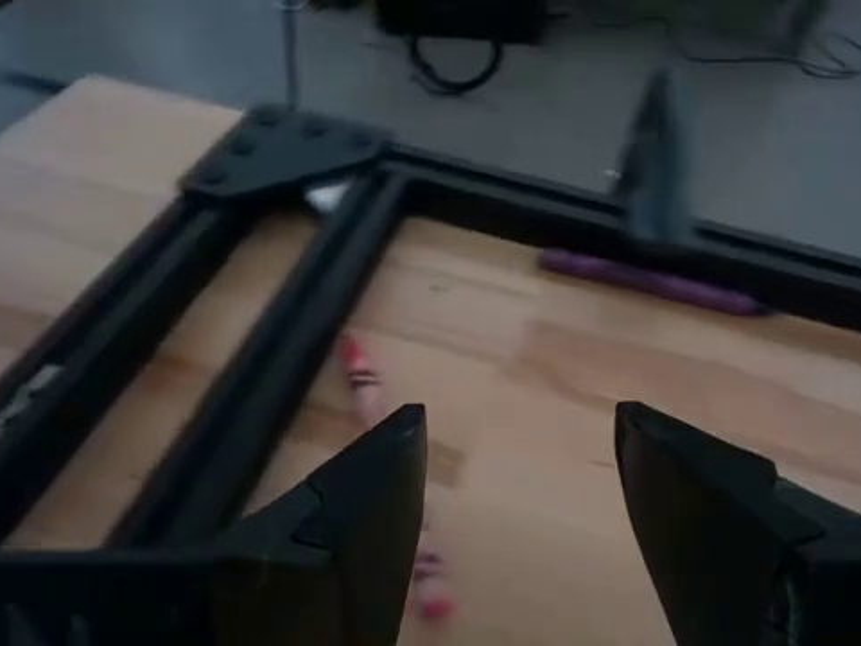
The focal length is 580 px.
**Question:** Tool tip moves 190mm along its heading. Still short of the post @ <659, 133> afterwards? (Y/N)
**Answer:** N

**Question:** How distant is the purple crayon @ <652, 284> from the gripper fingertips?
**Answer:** 13.4cm

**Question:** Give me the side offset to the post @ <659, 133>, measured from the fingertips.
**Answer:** right 6.3cm

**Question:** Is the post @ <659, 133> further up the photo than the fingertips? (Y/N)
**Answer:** Y

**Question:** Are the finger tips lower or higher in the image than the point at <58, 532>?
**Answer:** higher

